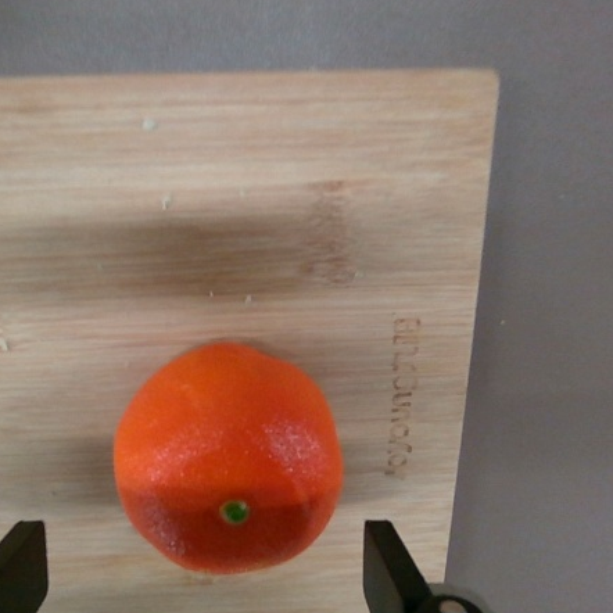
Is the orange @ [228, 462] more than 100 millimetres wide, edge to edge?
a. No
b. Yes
a
